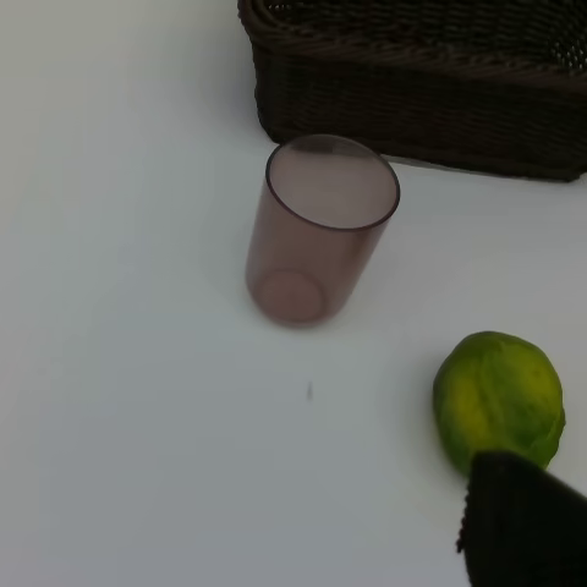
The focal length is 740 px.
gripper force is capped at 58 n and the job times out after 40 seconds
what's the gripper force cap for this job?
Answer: 58 n
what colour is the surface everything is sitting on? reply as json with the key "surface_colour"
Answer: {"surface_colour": "white"}
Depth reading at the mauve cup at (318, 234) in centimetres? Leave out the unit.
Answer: 35.6
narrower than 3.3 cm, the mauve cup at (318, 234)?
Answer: No
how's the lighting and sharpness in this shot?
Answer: rather dim and a bit soft
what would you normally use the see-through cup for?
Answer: it's normally used for holding drinks.
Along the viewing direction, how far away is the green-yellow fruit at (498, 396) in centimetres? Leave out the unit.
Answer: 36.0
